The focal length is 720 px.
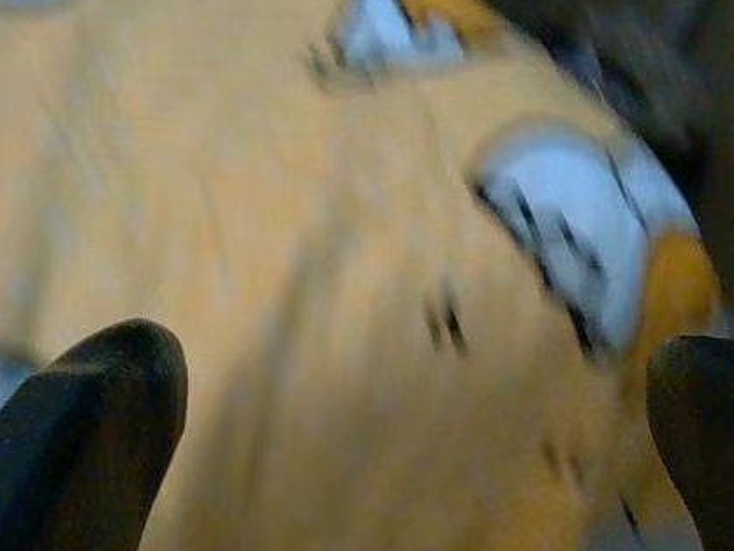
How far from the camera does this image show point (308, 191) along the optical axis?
0.987 ft

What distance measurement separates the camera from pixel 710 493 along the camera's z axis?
0.090 meters

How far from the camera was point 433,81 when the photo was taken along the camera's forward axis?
37.8 centimetres

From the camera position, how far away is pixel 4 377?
8.94 inches

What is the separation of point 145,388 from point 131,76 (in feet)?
0.894

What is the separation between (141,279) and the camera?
0.257 meters

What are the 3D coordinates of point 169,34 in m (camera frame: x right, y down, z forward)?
(-0.099, -0.122, 0.360)

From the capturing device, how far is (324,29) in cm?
39.5

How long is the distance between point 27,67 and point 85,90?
2.9 cm

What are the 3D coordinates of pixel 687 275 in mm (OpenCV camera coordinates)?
(174, 0, 385)

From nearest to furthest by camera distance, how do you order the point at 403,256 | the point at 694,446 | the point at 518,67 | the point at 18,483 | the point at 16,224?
the point at 18,483, the point at 694,446, the point at 16,224, the point at 403,256, the point at 518,67

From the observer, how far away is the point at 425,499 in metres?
0.326

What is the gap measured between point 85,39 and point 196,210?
0.409 ft

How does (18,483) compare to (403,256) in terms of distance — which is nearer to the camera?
(18,483)

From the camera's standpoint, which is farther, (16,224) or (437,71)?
(437,71)

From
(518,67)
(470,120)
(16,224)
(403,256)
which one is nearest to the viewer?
(16,224)

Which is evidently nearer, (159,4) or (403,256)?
(403,256)

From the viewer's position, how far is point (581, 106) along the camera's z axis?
41.2 cm

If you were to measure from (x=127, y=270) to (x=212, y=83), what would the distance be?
119 millimetres

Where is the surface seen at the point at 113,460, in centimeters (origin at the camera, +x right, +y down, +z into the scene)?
(-2.8, 2.0, 7.7)

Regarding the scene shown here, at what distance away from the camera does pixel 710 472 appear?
90mm

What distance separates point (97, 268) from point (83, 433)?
0.198 m

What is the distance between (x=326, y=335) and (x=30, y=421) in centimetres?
20.4
